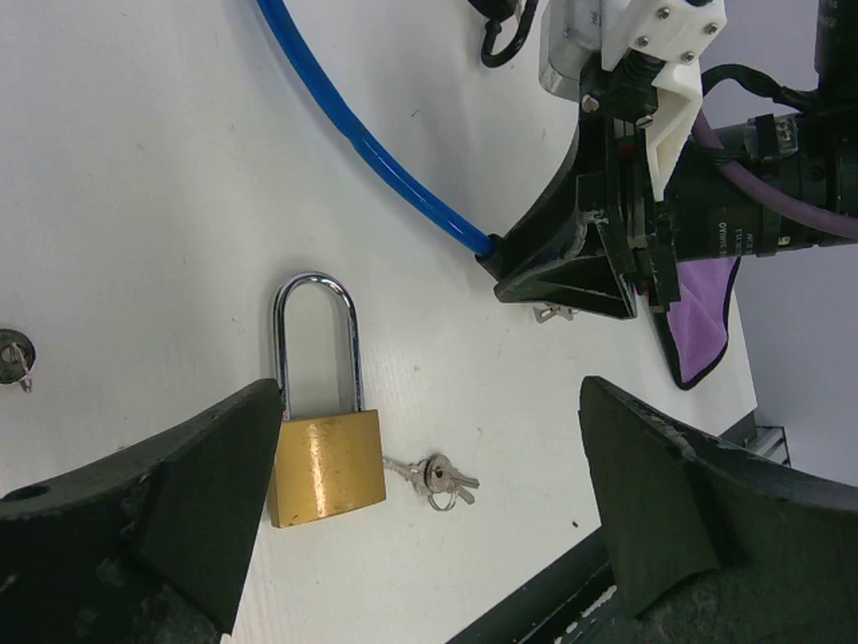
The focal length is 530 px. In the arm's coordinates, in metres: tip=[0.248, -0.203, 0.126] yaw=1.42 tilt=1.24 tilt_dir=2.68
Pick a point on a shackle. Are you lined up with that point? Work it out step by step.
Shackle: pixel (309, 278)
Where the gripper would land, going straight down: (259, 411)
Error right in the picture: about 0.017 m
Error up in the picture: about 0.065 m
Picture right, in the arm's axes = (cos(yaw), sin(yaw)) = (cos(1.42), sin(1.42)) = (0.150, 0.989)
Picture up, in the arm's axes = (-sin(yaw), cos(yaw)) = (-0.989, 0.150)
Move = error right * picture right + error up * picture up = 0.017 * (0.150, 0.989) + 0.065 * (-0.989, 0.150) = (-0.062, 0.027) m
Goal = tip + move = (0.248, -0.203) + (-0.062, 0.027) = (0.186, -0.176) m
Distance to move = sqrt((-0.062)^2 + 0.027^2) = 0.068 m
Lined up (within 0.02 m)? 0.068 >= 0.02, so no
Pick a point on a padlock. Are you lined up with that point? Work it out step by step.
Padlock: pixel (329, 470)
Where the gripper would land, going straight down: (259, 411)
Error right in the picture: about 0.027 m
Error up in the picture: about -0.025 m
Picture right, in the arm's axes = (cos(yaw), sin(yaw)) = (cos(1.42), sin(1.42)) = (0.150, 0.989)
Picture up, in the arm's axes = (-sin(yaw), cos(yaw)) = (-0.989, 0.150)
Move = error right * picture right + error up * picture up = 0.027 * (0.150, 0.989) + (-0.025) * (-0.989, 0.150) = (0.029, 0.023) m
Goal = tip + move = (0.248, -0.203) + (0.029, 0.023) = (0.277, -0.180) m
Distance to move = sqrt(0.029^2 + 0.023^2) = 0.037 m
Lined up (within 0.02 m)? 0.037 >= 0.02, so no
